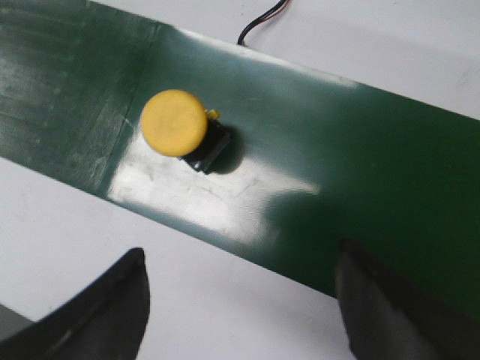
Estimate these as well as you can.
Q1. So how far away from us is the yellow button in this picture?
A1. 18.9 cm

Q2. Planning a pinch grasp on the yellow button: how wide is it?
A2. 3.4 cm

